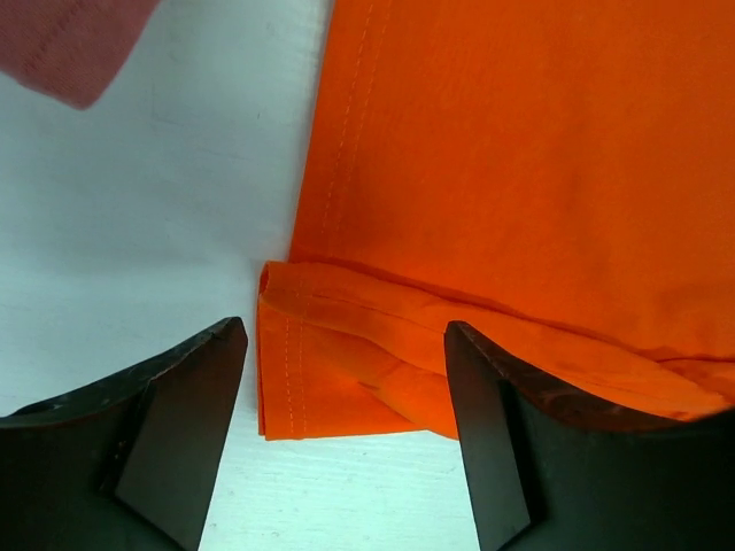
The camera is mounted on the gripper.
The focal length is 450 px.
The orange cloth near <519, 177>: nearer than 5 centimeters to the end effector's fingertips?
Nope
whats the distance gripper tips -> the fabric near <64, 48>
Distance is 10.5 centimeters.
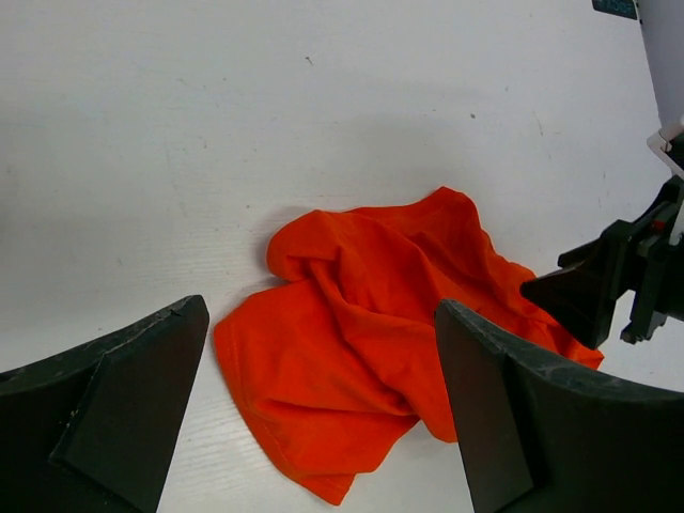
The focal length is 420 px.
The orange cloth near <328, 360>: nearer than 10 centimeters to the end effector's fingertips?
Nope
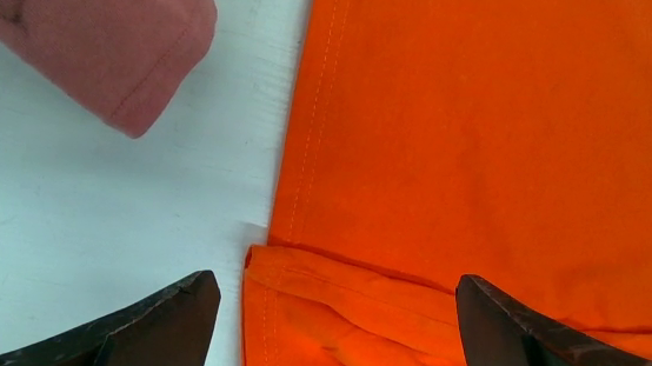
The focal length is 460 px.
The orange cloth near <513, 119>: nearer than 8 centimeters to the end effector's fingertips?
Nope
